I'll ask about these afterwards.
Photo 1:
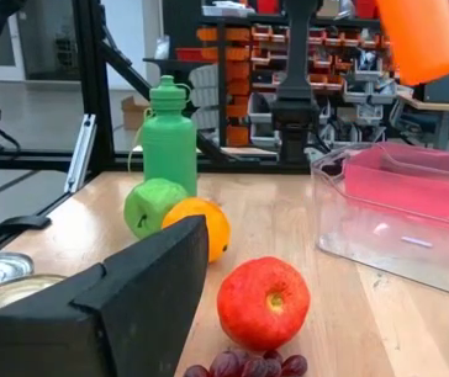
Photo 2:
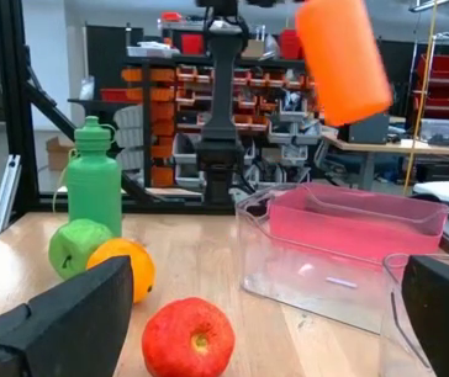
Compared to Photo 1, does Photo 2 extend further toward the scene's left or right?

right

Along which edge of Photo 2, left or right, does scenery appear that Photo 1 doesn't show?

right

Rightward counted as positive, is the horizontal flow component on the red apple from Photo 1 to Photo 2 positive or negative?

negative

